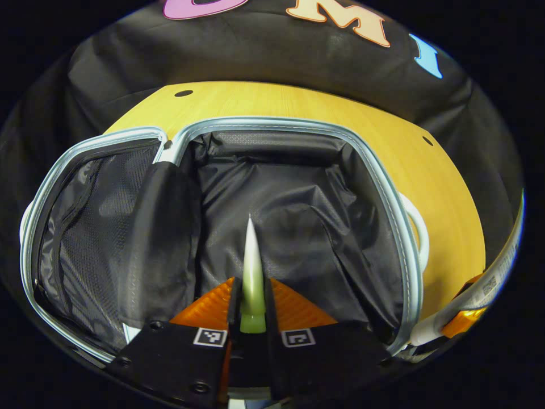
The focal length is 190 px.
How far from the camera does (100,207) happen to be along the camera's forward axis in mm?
149

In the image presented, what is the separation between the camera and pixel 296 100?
1.314ft

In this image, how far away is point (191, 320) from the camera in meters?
0.068

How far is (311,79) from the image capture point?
0.445 m

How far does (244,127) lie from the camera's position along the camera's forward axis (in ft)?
0.637

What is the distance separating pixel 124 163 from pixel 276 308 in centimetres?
25.1

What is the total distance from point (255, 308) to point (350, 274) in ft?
0.371

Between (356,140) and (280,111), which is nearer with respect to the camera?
(356,140)

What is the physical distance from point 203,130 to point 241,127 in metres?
0.045

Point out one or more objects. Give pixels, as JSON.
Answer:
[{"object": "yellow table", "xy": [435, 181]}]

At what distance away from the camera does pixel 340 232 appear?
0.205m

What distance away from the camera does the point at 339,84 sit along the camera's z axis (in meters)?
0.451

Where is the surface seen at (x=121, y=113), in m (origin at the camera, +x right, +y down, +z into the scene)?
(-0.579, -0.422, 0.437)

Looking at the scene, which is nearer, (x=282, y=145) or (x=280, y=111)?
(x=282, y=145)

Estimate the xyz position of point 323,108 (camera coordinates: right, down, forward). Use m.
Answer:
(0.141, -0.282, 0.399)

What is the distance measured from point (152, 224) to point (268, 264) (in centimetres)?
11.7

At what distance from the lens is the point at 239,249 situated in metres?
0.175

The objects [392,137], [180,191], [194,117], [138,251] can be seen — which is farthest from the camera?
[392,137]
